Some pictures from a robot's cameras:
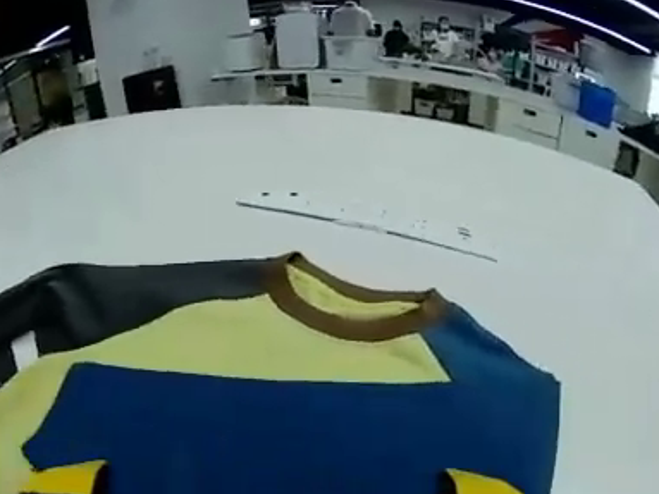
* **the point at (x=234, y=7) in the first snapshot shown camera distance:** 2.66 metres.
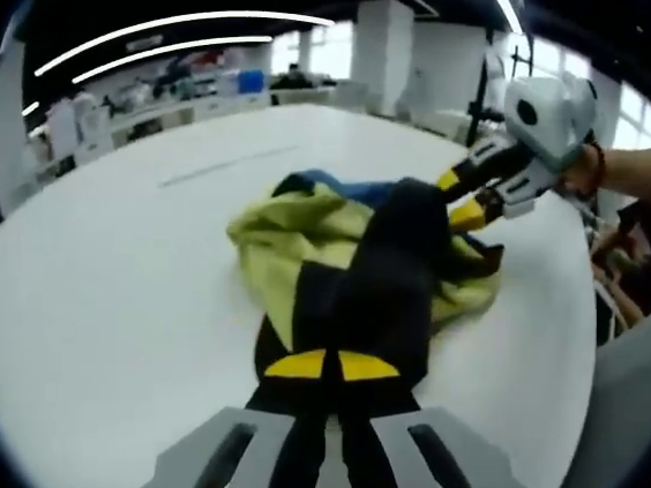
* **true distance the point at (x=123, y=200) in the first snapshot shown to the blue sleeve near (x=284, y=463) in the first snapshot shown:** 0.44 metres.
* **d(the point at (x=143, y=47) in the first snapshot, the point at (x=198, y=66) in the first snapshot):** 0.47 metres.
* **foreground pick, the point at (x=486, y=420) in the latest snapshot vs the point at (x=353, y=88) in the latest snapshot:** The point at (x=486, y=420) in the latest snapshot.
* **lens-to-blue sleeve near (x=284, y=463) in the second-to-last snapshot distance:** 0.16 metres.
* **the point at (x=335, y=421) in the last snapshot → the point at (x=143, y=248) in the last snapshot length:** 0.24 metres.
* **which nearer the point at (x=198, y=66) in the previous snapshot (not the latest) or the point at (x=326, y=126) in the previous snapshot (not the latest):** The point at (x=326, y=126) in the previous snapshot (not the latest).
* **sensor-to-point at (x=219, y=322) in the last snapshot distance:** 0.15 metres.
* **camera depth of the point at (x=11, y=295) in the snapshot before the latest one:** 0.24 metres.
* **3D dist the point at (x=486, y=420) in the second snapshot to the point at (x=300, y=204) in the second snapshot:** 0.18 metres.
